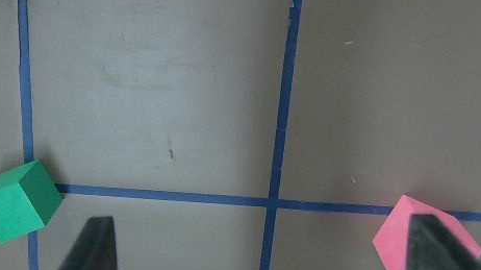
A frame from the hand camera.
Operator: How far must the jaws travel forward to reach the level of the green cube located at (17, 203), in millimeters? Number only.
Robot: 249
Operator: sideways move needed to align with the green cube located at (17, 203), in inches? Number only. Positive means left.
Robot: +7.9
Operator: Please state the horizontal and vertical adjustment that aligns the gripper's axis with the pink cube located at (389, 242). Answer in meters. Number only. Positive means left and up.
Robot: -0.136, -0.148
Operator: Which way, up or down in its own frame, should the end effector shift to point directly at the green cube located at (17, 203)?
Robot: down
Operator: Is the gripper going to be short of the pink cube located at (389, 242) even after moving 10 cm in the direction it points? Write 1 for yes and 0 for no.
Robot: 1
